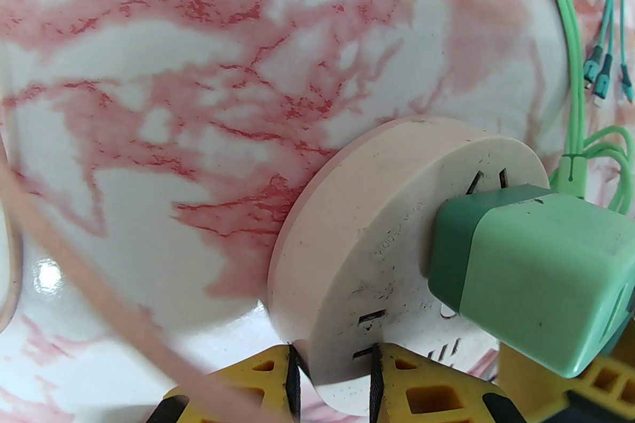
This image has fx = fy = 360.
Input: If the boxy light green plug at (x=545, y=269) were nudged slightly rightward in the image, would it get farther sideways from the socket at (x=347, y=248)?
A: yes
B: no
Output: A
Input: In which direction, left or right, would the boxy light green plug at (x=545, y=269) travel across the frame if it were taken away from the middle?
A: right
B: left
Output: A
